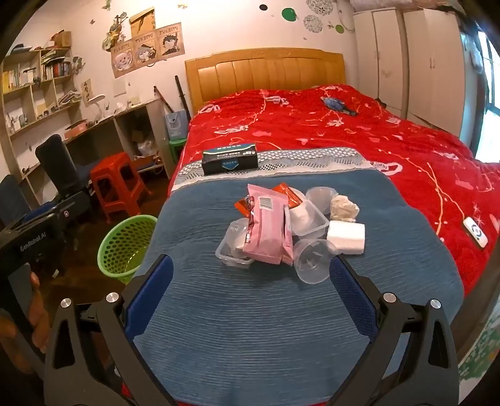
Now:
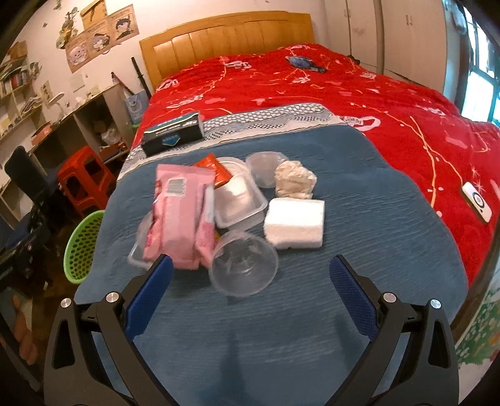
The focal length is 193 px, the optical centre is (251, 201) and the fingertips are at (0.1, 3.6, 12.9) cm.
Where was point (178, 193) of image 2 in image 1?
[269, 208]
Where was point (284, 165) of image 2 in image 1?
[339, 198]
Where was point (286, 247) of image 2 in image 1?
[339, 253]
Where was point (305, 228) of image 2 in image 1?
[353, 240]
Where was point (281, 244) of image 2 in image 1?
[338, 250]
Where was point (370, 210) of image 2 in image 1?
[392, 233]
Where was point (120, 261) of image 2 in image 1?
[195, 258]
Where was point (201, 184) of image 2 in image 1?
[282, 204]
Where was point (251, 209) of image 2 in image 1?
[316, 225]
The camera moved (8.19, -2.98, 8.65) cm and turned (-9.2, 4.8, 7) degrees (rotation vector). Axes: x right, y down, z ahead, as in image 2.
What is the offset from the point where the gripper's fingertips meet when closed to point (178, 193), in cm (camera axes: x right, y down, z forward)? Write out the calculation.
In image 1: (269, 208)
Lens distortion: small
Corrected for the turn = (269, 208) rotated by (9.2, -4.8, -7) degrees = (252, 176)
Disparity in x = 252 - 178 = 74 px
Pixels from centre = 252 - 251 = 1 px
Depth = (focal length * move right - pixels from centre * move ahead) / disparity = (193 * 8.19 - 1 * 8.65) / 74 = (1580.67 - 8.65) / 74 = 1572.02 / 74 = 21.2 cm
Right of the camera: about -8.4 cm
Down from the camera: about -1.0 cm
From the fingertips = (right, down, depth) - fingertips = (-8.4, -1.0, 21.2) - (0.1, 3.6, 12.9) = (-8.5, -4.6, 8.3) cm
Between the fingers? no
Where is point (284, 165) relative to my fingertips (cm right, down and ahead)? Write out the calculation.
In image 1: (339, 198)
Lens distortion: too large to triangulate
Depth: about 23.7 cm
Right of the camera: about 4.2 cm
Down from the camera: about -4.6 cm
From the fingertips = (right, down, depth) - fingertips = (4.2, -4.6, 23.7) - (0.1, 3.6, 12.9) = (4.1, -8.2, 10.8) cm
Between the fingers? no
